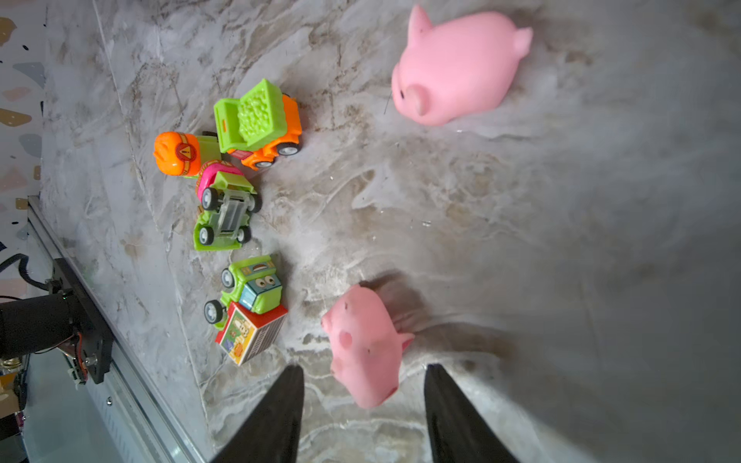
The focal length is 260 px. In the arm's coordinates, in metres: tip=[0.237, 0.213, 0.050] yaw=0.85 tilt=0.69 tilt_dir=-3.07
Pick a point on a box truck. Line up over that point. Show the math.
Box truck: pixel (248, 305)
Going straight down, the gripper lands at: (380, 364)
Gap right in the picture ≈ -0.082 m
Gap up in the picture ≈ 0.010 m
Picture right, in the arm's axes = (cos(yaw), sin(yaw)) = (cos(0.85), sin(0.85)) = (0.660, 0.751)
Picture up, in the arm's axes = (-sin(yaw), cos(yaw)) = (-0.751, 0.660)
Move = gap right × picture right + gap up × picture up = -0.082 × (0.660, 0.751) + 0.010 × (-0.751, 0.660) = (-0.062, -0.055) m
Target = tip + move = (0.237, 0.213) + (-0.062, -0.055) = (0.175, 0.158) m
Distance to move = √((-0.062)² + (-0.055)²) = 0.083 m
Lined up already (within 0.02 m)? 0.083 ≥ 0.02, so no
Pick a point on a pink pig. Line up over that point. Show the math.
Pink pig: pixel (363, 337)
Going straight down, the gripper lands at: (380, 364)
Gap right in the picture ≈ -0.007 m
Gap up in the picture ≈ 0.009 m
Picture right, in the arm's axes = (cos(yaw), sin(yaw)) = (cos(0.85), sin(0.85)) = (0.660, 0.751)
Picture up, in the arm's axes = (-sin(yaw), cos(yaw)) = (-0.751, 0.660)
Move = gap right × picture right + gap up × picture up = -0.007 × (0.660, 0.751) + 0.009 × (-0.751, 0.660) = (-0.011, 0.001) m
Target = tip + move = (0.237, 0.213) + (-0.011, 0.001) = (0.226, 0.214) m
Distance to move = √((-0.011)² + 0.001²) = 0.011 m
Lined up already (within 0.02 m)? 0.011 < 0.02, so yes
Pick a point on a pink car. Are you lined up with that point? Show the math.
Pink car: pixel (224, 205)
Going straight down, the gripper lands at: (380, 364)
Gap right in the picture ≈ -0.104 m
Gap up in the picture ≈ 0.064 m
Picture right, in the arm's axes = (cos(yaw), sin(yaw)) = (cos(0.85), sin(0.85)) = (0.660, 0.751)
Picture up, in the arm's axes = (-sin(yaw), cos(yaw)) = (-0.751, 0.660)
Move = gap right × picture right + gap up × picture up = -0.104 × (0.660, 0.751) + 0.064 × (-0.751, 0.660) = (-0.117, -0.036) m
Target = tip + move = (0.237, 0.213) + (-0.117, -0.036) = (0.120, 0.177) m
Distance to move = √((-0.117)² + (-0.036)²) = 0.122 m
Lined up (within 0.02 m)? 0.122 ≥ 0.02, so no
